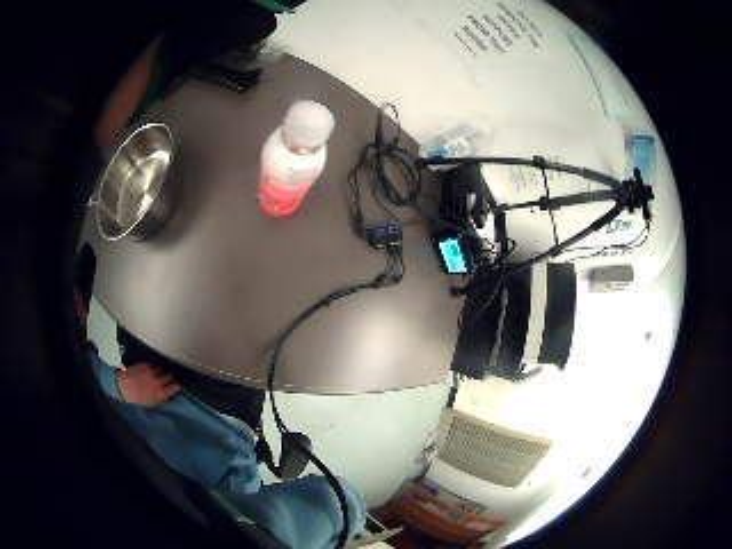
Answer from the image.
In the comparison between the spot at (406, 273) and the spot at (344, 186), the closer to the camera is the spot at (344, 186).
The camera sees the spot at (234, 170) at a depth of 0.21 m.
The distance separating the spot at (319, 346) and the spot at (344, 186) is roughly 0.31 m.
The spot at (371, 357) has a depth from the camera of 0.33 m.
For the spot at (355, 335) versus the spot at (225, 257), closer to the camera is the spot at (225, 257).
distance from the spot at (234, 170) to the spot at (225, 257) is roughly 0.14 m
